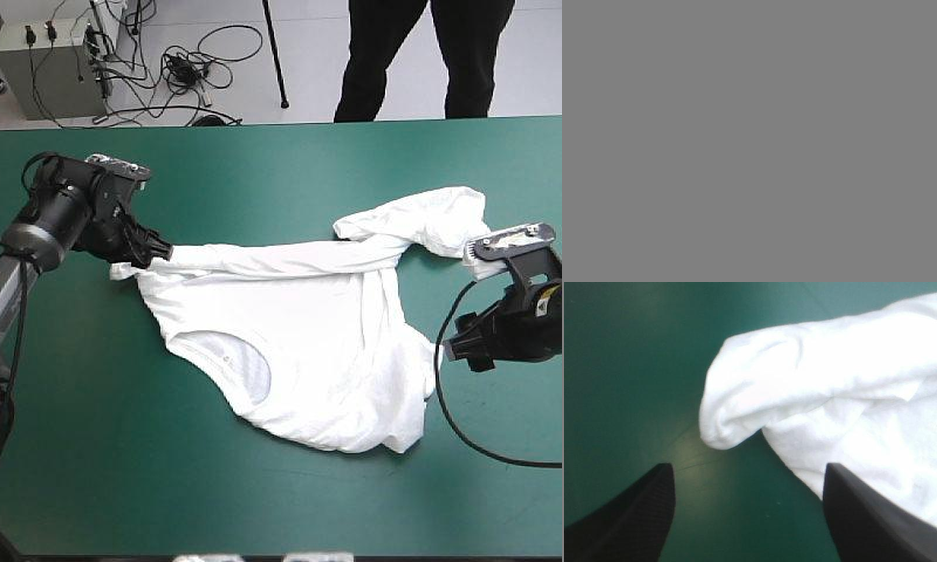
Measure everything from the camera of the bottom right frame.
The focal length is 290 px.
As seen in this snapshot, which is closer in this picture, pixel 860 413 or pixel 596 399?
pixel 860 413

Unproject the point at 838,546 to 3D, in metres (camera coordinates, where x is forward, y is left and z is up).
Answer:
(0.104, -0.032, -0.050)

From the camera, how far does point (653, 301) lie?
0.737 feet

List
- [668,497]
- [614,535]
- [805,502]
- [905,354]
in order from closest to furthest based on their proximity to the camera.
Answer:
1. [614,535]
2. [668,497]
3. [905,354]
4. [805,502]

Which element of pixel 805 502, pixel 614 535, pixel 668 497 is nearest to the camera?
pixel 614 535

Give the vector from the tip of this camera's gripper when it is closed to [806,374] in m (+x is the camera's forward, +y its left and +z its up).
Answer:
(0.046, -0.032, 0.051)

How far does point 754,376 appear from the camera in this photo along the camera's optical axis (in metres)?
0.167

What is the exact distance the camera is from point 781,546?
0.217 metres

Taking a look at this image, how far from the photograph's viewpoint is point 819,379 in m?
0.165

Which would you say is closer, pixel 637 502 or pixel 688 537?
pixel 637 502

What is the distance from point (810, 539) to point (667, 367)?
167 mm

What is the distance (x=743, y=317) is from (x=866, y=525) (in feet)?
0.553

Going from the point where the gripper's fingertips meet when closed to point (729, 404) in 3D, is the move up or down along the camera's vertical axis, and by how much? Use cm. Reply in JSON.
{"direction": "up", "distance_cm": 3.4}

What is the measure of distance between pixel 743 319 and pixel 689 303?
4.4 cm

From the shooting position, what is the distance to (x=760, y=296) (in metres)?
0.210

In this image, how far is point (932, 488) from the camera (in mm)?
190

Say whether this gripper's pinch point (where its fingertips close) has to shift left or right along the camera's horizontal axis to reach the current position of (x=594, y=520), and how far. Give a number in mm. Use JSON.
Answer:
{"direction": "left", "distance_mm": 42}

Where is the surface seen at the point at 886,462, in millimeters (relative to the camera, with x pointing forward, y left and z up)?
(190, -91, -36)

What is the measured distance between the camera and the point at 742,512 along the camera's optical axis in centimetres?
22.1

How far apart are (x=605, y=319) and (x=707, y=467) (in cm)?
14.4

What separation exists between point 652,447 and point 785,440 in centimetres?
10.9

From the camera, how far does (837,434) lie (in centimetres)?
18.6

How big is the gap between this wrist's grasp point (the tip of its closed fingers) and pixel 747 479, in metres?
0.101

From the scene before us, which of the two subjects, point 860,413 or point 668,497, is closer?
point 668,497

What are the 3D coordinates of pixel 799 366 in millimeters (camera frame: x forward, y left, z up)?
(167, -30, 24)

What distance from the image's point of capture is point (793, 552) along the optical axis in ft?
0.706

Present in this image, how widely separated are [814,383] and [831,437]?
0.042 meters
